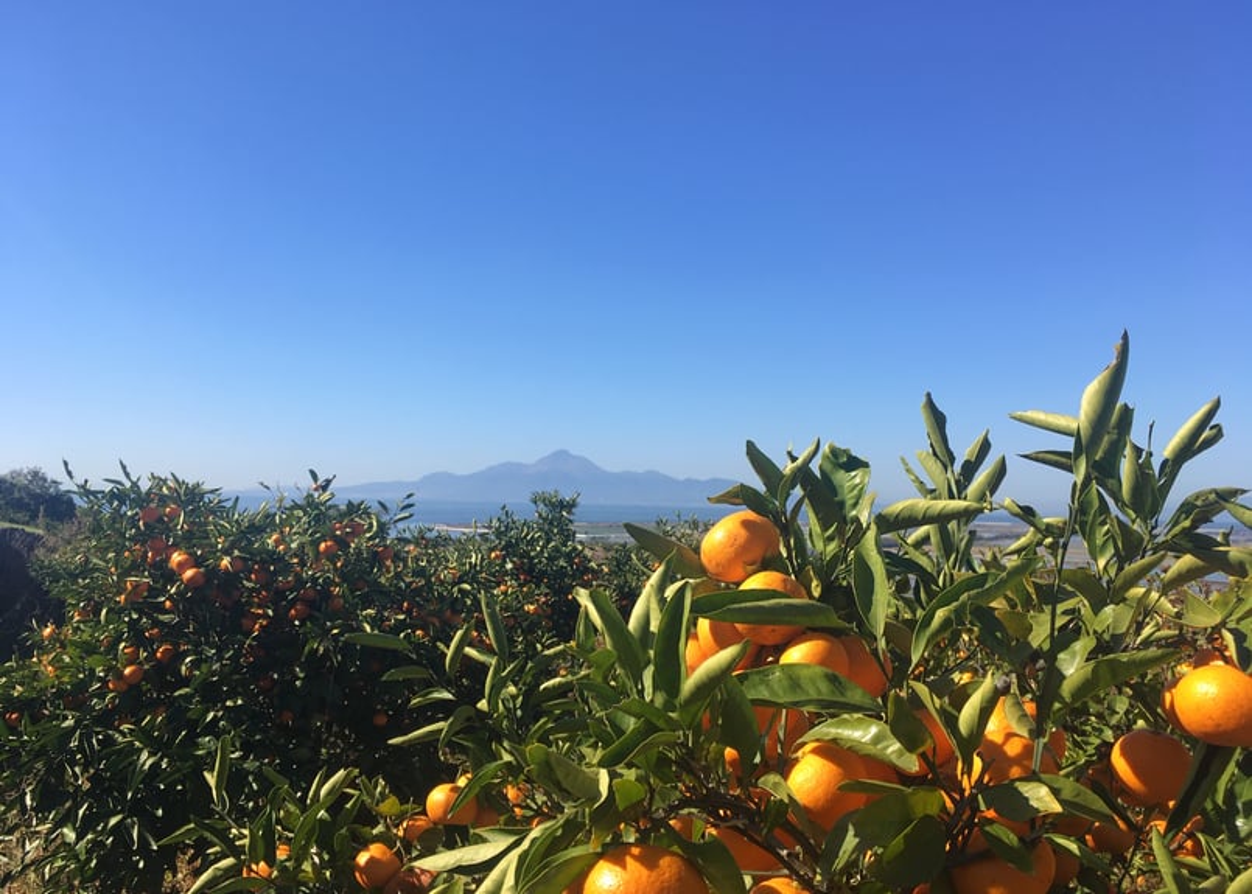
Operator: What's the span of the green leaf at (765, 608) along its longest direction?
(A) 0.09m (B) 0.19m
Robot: A
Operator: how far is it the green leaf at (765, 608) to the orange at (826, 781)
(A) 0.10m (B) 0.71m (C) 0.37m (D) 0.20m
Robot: A
